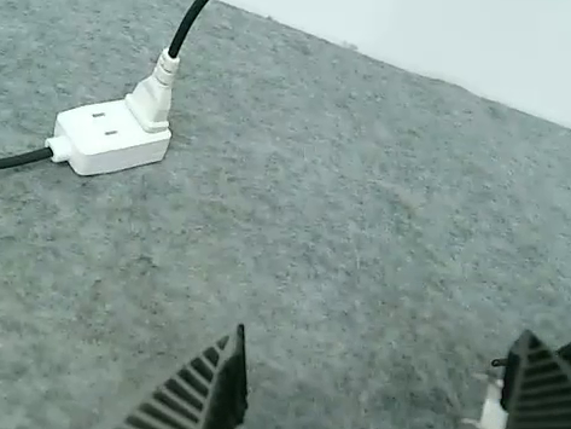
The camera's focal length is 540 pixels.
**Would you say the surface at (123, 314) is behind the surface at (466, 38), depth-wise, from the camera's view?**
No.

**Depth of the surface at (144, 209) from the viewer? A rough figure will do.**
I'd estimate 27 cm.

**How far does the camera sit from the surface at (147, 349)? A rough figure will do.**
I'd estimate 22 cm.

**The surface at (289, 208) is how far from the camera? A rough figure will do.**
About 31 cm from the camera.

